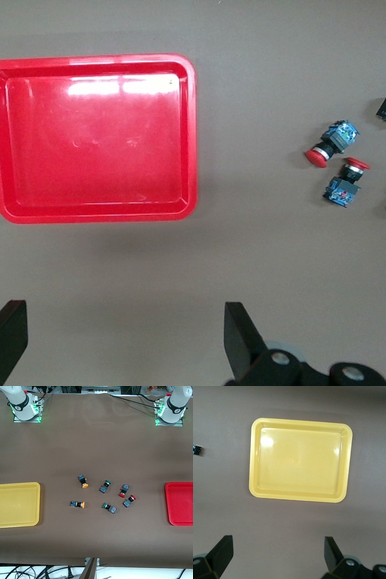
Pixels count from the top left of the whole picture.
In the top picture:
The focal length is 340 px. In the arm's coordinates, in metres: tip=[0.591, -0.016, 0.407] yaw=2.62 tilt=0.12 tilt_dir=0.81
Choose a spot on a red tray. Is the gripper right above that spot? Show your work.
Red tray: at (92, 138)
Spot straight below the gripper: (148, 169)
Gap right in the image ≈ -0.092 m
Gap up in the image ≈ 0.056 m
Image right, in the arm's axes = (cos(yaw), sin(yaw)) = (cos(2.62), sin(2.62)) = (-0.867, 0.498)
Image up, in the arm's axes = (-sin(yaw), cos(yaw)) = (-0.498, -0.867)
Move = gap right × image right + gap up × image up = -0.092 × (-0.867, 0.498) + 0.056 × (-0.498, -0.867) = (0.052, -0.094) m
Target = tip + move = (0.591, -0.016) + (0.052, -0.094) = (0.643, -0.110) m
Length of the move = √(0.052² + (-0.094)²) = 0.107 m
Lined up (within 0.02 m)? 0.107 ≥ 0.02, so no
